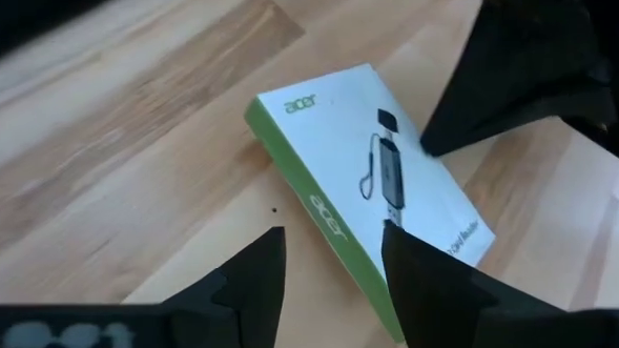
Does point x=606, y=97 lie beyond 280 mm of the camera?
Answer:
nope
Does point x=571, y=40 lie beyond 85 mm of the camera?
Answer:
yep
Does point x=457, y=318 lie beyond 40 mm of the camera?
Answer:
yep
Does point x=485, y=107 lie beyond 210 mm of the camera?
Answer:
nope
